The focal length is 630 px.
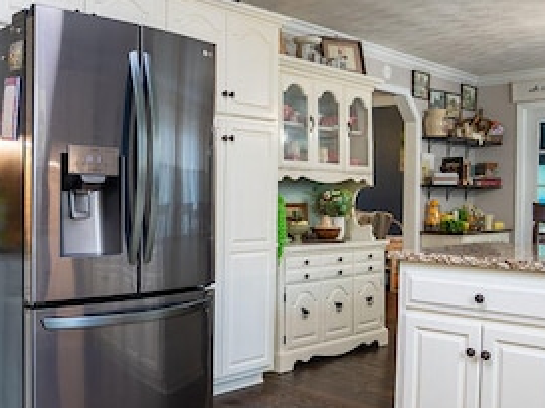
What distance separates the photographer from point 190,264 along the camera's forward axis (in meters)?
2.76

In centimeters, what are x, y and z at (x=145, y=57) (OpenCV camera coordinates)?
(-53, -60, 255)

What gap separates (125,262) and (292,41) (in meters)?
2.81

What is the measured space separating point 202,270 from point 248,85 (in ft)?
4.39

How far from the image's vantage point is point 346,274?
4.61m

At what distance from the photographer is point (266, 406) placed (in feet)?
11.2

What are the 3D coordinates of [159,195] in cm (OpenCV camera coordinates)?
(-48, -3, 260)

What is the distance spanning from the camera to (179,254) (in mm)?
2705

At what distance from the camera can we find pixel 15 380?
2284 mm

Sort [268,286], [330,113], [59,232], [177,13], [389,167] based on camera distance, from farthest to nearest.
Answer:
[389,167] > [330,113] > [268,286] > [177,13] > [59,232]

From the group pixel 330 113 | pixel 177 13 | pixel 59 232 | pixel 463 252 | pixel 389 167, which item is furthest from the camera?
pixel 389 167

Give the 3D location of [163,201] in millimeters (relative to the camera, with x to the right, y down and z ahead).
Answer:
(-465, -9, 2625)

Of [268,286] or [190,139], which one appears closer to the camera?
[190,139]

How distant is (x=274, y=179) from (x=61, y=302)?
1.86m

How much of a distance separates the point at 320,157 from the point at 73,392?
280cm

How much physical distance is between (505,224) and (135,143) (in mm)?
5527

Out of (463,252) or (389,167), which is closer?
(463,252)

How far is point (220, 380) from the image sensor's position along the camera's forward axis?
140 inches

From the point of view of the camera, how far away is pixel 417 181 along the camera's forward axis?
639cm

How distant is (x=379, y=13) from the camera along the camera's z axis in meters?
4.87

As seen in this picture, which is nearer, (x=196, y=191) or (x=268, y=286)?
(x=196, y=191)

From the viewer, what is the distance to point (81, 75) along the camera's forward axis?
2.35 meters

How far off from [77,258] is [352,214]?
2946 millimetres
